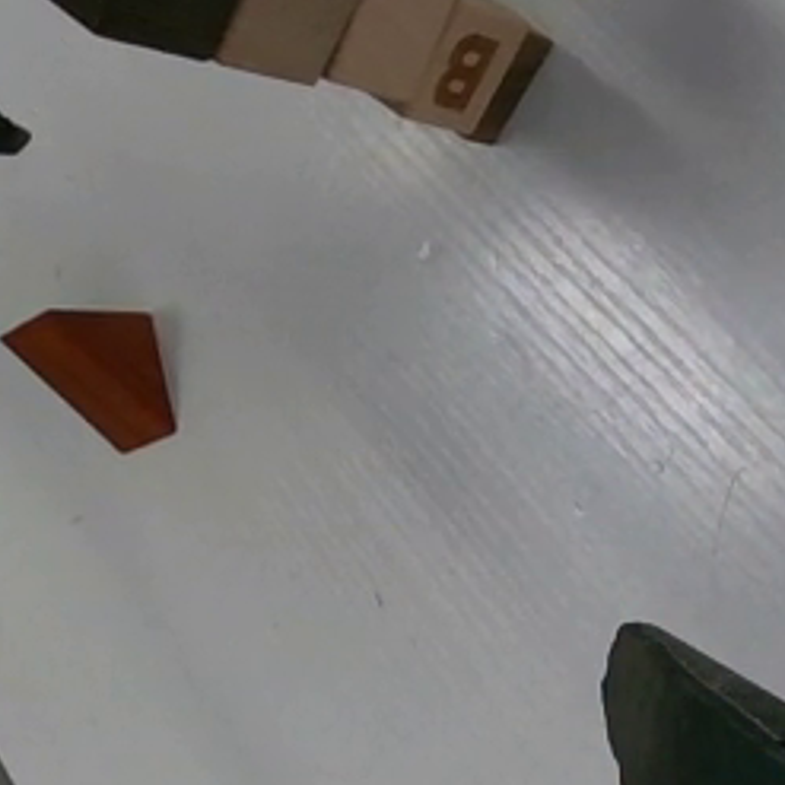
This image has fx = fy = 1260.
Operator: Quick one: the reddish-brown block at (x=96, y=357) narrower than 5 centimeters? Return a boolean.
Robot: True
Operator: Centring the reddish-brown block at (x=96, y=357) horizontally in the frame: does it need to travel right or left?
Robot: Right.
